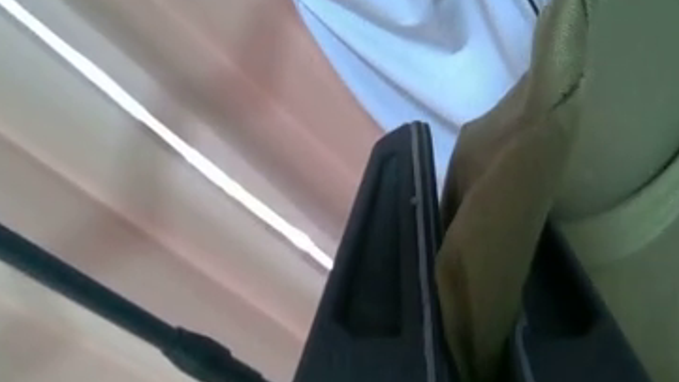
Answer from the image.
* **pixel column 469, row 87 distance to camera (inches):** 25.7
* **farther from lens, pixel column 260, row 85 or pixel column 102, row 2:** pixel column 260, row 85
* **camera range to pixel column 96, row 192 (inches):** 29.8
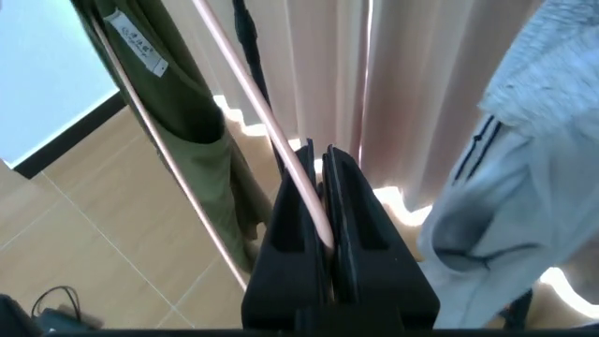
* **pixel column 460, row 268 distance to camera (inches):** 10.3
* **farther from lens, pixel column 270, row 168 or pixel column 286, row 73:** pixel column 270, row 168
* **camera range to pixel column 489, row 27 (inches):** 21.2
